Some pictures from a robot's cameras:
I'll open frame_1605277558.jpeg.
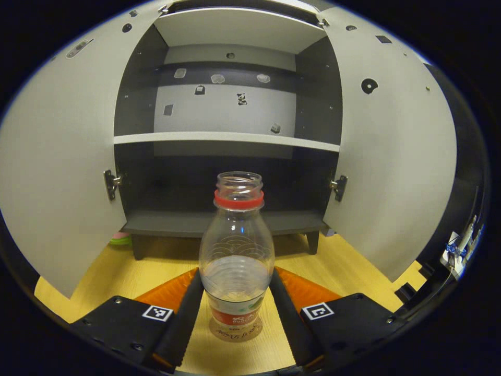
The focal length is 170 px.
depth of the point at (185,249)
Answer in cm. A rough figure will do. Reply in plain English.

37 centimetres.

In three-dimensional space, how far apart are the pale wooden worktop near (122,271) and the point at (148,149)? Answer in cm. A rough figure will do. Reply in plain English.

approx 38 centimetres

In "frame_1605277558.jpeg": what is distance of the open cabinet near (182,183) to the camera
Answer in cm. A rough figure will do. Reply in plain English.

Its depth is about 51 centimetres.

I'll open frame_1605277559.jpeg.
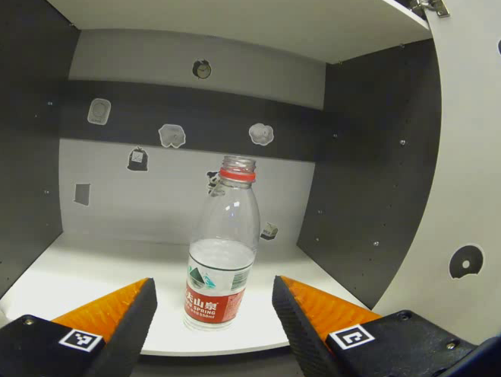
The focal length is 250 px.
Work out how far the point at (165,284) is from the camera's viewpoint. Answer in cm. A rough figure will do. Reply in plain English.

Around 32 centimetres.

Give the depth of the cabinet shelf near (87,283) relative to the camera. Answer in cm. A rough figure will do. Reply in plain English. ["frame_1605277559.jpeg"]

Estimated at 26 centimetres.

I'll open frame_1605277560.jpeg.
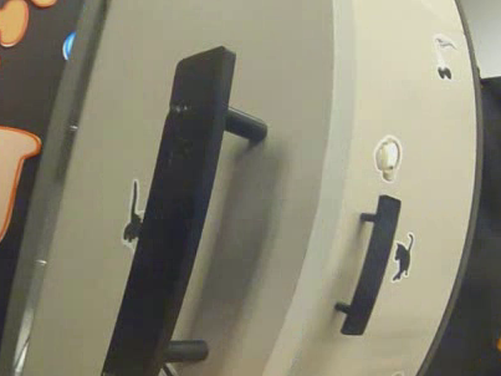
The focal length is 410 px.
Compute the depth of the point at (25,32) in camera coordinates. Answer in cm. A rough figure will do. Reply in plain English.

The depth is 66 centimetres.

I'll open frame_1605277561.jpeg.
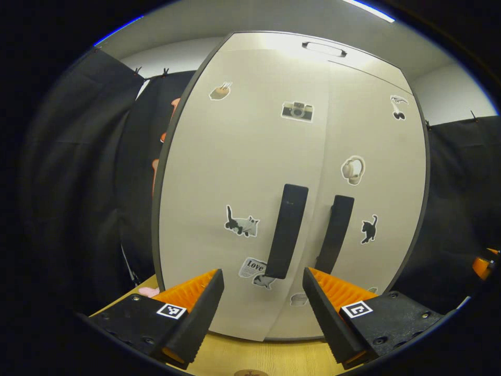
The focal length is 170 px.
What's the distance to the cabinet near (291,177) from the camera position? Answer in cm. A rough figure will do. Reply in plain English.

Around 21 centimetres.

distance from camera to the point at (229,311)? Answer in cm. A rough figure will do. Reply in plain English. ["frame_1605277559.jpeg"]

That's 22 centimetres.

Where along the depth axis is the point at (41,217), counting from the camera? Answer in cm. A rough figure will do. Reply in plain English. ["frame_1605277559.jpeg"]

Maybe 28 centimetres.

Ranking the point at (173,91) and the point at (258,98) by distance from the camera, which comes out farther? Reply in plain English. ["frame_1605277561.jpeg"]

That's the point at (173,91).

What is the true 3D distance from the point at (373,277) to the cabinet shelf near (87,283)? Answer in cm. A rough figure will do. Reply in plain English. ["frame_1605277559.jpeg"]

approx 40 centimetres

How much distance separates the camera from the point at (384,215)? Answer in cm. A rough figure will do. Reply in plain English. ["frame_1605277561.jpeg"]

About 20 centimetres.

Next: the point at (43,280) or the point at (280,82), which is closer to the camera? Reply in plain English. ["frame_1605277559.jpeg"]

The point at (43,280), I think.

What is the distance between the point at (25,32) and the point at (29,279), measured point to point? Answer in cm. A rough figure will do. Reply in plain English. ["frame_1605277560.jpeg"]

I get 65 centimetres.

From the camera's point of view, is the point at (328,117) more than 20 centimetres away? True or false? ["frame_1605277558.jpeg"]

True

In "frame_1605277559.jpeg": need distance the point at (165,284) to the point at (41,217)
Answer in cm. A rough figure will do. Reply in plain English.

Somewhere around 23 centimetres.

